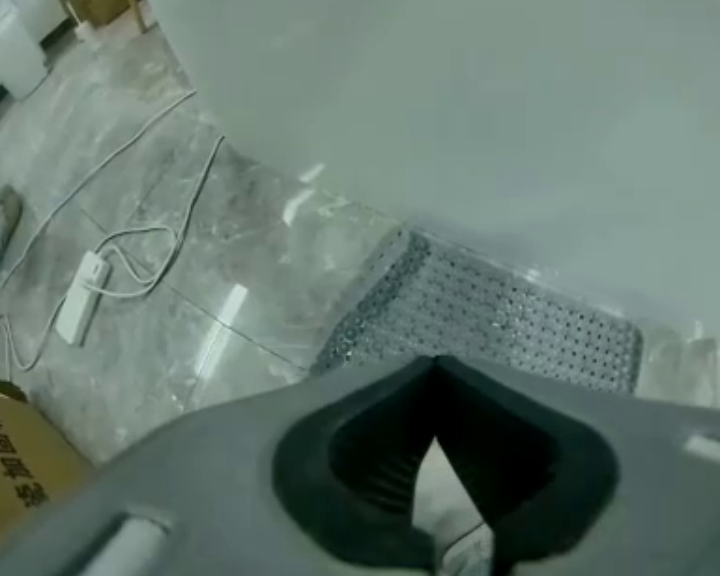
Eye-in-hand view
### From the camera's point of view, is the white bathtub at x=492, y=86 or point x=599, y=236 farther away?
point x=599, y=236

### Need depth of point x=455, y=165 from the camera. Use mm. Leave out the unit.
339

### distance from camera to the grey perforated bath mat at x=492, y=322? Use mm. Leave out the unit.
516

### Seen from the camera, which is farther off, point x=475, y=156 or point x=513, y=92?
point x=475, y=156

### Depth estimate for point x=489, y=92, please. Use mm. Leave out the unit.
207

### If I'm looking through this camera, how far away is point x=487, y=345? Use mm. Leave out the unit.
509

